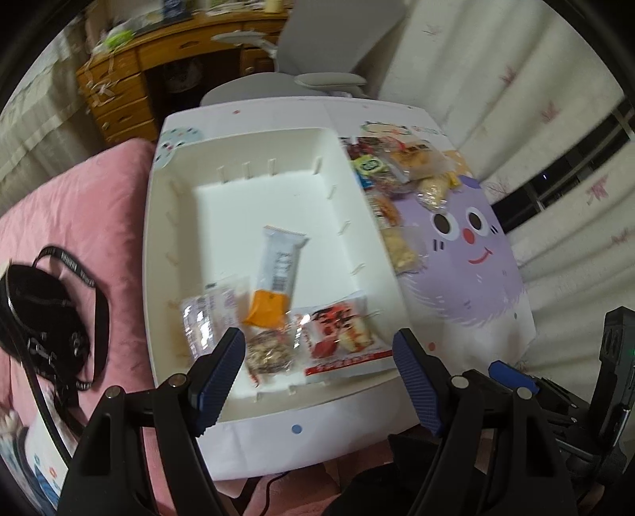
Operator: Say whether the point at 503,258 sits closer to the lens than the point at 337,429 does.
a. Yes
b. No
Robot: b. No
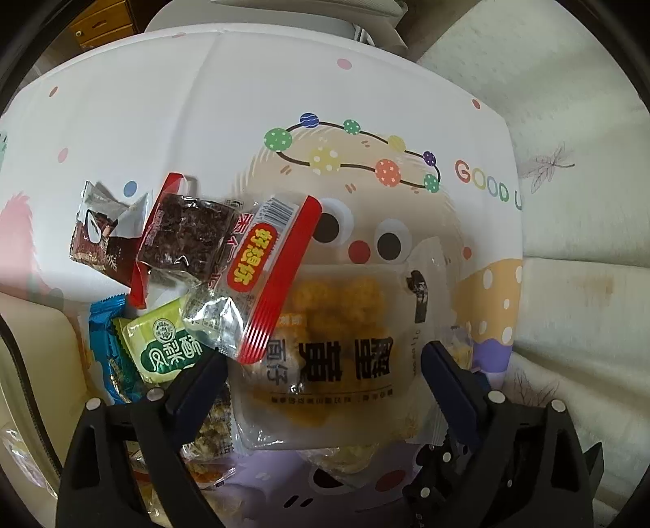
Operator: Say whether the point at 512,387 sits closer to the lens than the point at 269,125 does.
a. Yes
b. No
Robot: b. No
